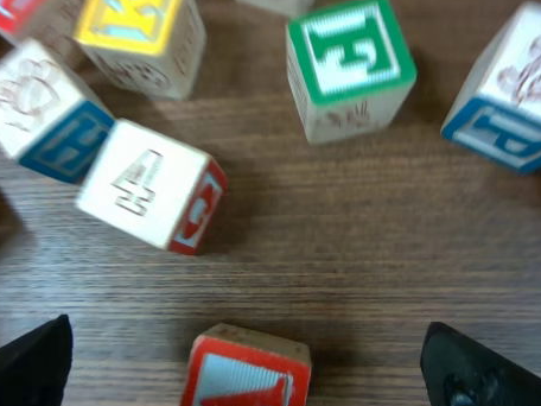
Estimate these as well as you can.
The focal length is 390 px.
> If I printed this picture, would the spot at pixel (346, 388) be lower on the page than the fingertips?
Yes.
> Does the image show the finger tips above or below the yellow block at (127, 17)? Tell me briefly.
In the image, the finger tips are below the yellow block at (127, 17).
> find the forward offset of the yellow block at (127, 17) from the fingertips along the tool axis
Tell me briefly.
Something like 6.2 centimeters.
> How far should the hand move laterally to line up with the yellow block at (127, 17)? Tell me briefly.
Probably 3.8 centimeters left.
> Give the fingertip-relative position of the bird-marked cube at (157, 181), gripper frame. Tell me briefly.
It needs 2.5 centimeters left, 3.1 centimeters up and 2.8 centimeters forward.
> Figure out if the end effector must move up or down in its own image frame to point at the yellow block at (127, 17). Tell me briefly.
Up from the camera's view.
